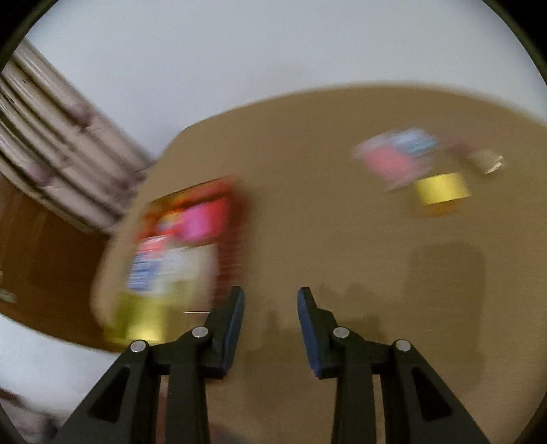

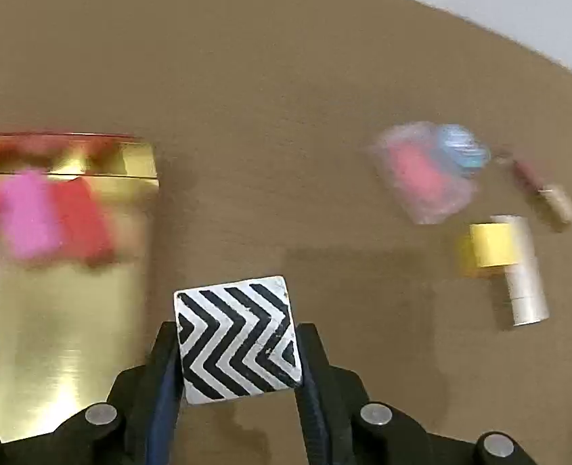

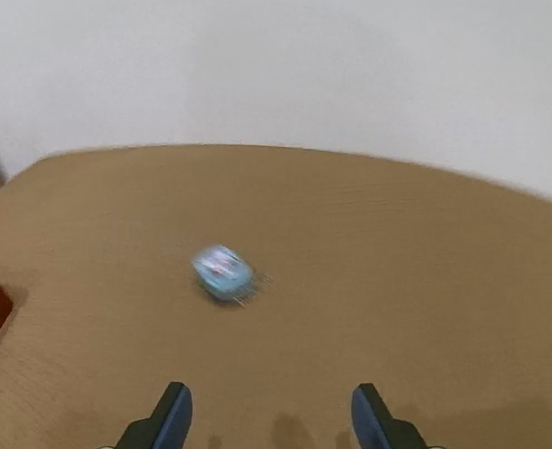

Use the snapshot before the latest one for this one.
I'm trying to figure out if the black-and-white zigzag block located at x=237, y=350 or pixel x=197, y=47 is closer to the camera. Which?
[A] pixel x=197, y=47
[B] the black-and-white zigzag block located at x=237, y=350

B

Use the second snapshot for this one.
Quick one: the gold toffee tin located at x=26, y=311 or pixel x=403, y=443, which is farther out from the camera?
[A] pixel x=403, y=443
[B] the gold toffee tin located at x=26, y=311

B

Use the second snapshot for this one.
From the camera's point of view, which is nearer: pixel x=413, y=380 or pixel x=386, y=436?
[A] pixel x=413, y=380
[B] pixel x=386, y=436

B

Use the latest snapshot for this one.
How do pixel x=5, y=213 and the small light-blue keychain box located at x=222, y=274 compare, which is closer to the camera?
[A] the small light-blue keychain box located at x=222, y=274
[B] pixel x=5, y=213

A

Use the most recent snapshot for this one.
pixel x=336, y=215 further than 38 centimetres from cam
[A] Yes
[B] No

B

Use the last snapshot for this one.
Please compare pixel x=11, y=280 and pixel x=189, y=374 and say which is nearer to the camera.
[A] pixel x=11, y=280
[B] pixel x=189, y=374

B

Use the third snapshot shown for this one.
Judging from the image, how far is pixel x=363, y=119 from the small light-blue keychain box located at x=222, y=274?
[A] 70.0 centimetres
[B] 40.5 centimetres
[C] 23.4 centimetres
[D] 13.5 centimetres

C

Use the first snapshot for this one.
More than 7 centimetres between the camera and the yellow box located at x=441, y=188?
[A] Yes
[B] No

A

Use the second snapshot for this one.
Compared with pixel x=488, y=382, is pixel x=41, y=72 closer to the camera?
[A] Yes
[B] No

B

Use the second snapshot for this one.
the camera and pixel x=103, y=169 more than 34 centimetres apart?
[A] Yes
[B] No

B

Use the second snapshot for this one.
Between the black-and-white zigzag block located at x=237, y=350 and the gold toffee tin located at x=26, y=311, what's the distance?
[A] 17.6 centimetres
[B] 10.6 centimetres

A

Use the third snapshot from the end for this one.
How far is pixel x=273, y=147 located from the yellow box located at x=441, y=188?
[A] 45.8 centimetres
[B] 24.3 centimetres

B

